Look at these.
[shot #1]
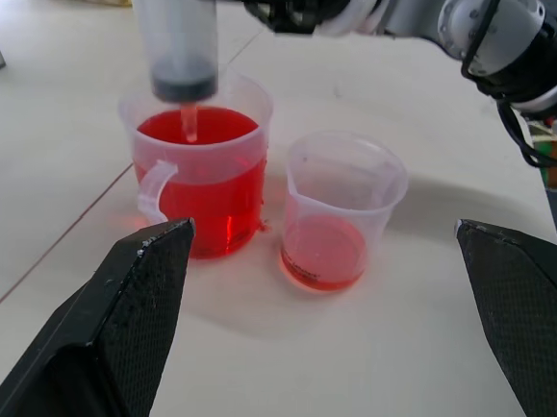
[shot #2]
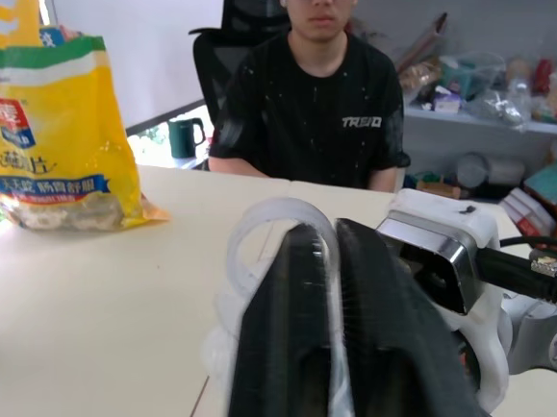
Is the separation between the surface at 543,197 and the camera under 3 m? Yes.
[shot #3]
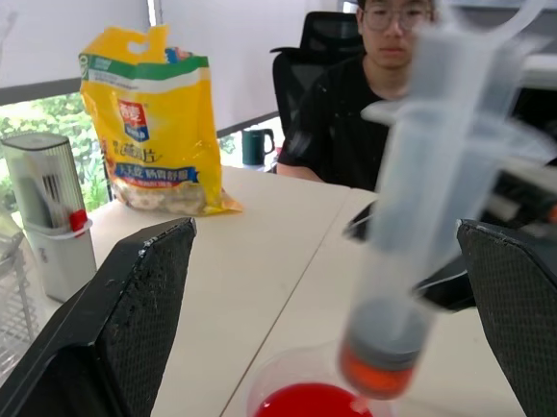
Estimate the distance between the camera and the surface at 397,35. 0.809 m.
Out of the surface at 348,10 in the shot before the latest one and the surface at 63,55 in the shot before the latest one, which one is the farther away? The surface at 348,10 in the shot before the latest one.
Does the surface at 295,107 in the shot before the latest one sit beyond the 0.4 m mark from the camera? Yes.
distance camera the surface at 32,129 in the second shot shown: 0.416 m.
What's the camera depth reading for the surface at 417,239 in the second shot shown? 0.147 m.
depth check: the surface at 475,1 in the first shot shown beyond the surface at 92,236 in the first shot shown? No.
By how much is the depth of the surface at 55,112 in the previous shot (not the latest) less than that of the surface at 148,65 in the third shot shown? 0.087 m.
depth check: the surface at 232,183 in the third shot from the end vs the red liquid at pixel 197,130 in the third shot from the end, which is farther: The red liquid at pixel 197,130 in the third shot from the end.
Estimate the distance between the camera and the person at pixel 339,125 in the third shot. 0.943 m.
